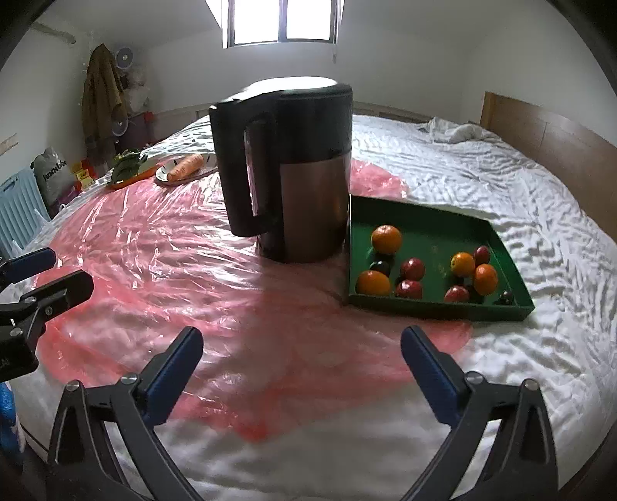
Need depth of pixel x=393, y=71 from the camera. 1383mm.
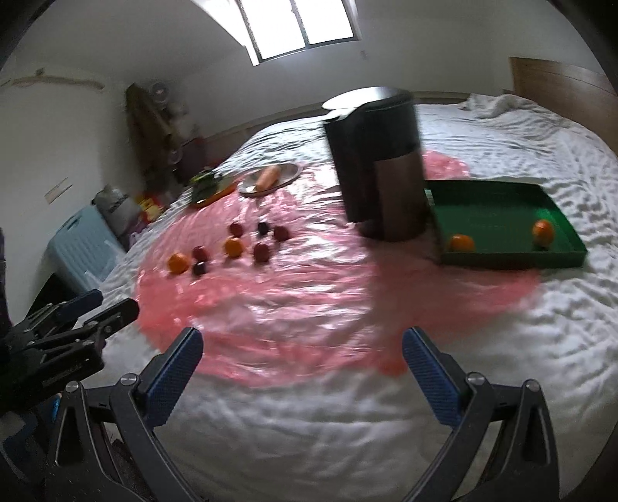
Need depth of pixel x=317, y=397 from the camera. 193mm.
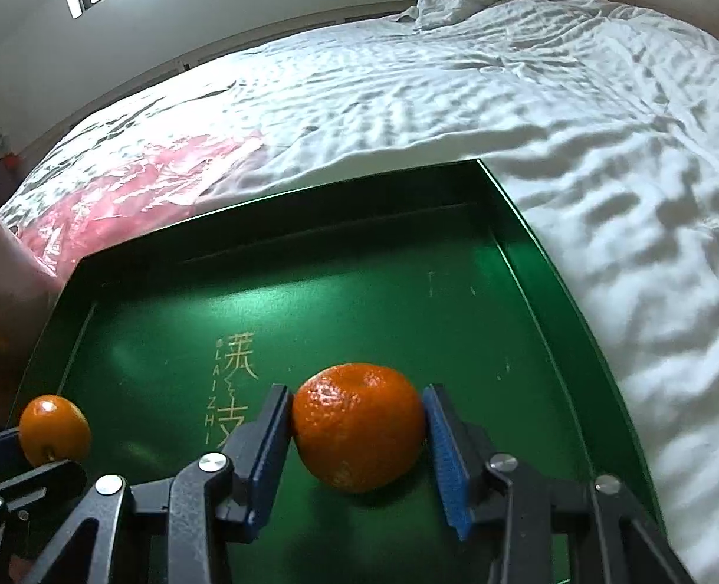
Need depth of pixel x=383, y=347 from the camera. 163mm.
